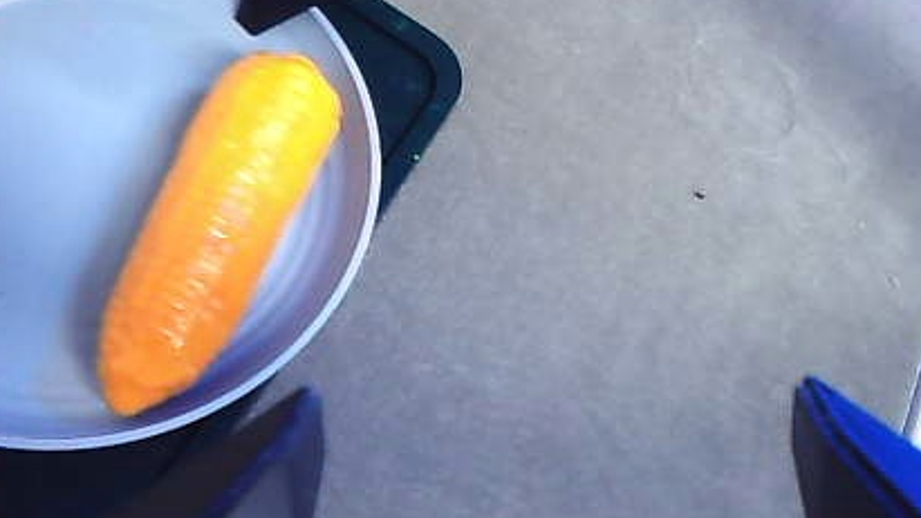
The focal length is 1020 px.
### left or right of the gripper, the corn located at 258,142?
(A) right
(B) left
B

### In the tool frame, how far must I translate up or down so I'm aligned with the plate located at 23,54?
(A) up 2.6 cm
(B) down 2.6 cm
B

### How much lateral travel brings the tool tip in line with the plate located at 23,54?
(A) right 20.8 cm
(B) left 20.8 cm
B

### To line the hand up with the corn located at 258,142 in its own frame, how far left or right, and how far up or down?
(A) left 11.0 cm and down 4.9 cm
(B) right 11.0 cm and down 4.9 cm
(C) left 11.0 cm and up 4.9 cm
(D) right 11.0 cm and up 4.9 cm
A

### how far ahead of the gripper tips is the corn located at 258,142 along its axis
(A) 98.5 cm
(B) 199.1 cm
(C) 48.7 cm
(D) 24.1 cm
D

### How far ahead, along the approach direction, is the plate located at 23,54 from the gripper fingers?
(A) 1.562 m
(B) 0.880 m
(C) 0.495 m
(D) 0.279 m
D

